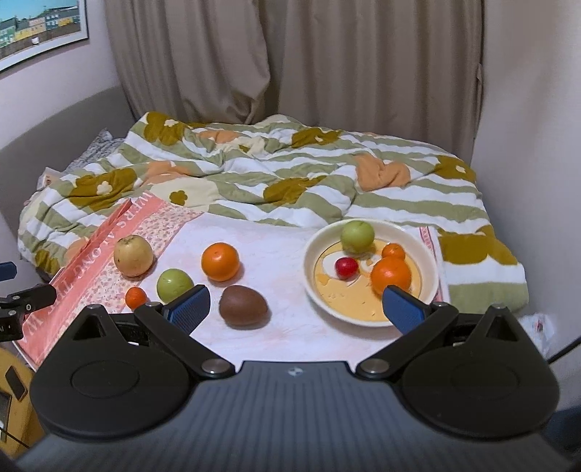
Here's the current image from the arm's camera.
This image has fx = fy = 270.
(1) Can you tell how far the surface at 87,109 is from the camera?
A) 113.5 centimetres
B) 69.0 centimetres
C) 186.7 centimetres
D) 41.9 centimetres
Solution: A
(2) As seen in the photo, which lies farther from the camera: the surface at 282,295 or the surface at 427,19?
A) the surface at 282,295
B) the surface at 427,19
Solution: B
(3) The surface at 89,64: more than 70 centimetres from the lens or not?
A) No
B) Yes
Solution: B
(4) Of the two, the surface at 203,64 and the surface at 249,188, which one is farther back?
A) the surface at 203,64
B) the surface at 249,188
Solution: A
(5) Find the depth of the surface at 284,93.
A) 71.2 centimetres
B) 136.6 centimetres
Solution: B
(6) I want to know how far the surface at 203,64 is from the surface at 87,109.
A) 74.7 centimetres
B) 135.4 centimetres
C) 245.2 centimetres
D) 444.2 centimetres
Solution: A
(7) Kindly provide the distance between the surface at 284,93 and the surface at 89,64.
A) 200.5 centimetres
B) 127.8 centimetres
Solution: B
